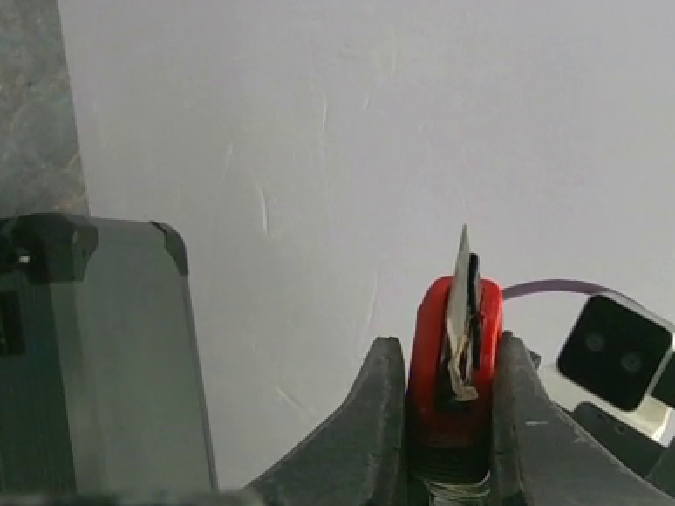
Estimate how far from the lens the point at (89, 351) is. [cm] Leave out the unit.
55.6

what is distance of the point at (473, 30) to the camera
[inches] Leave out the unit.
30.5

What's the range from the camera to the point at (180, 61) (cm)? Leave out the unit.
82.5

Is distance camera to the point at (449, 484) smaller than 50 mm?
Nope

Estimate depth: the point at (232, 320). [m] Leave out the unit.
0.826

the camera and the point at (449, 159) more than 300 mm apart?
Yep

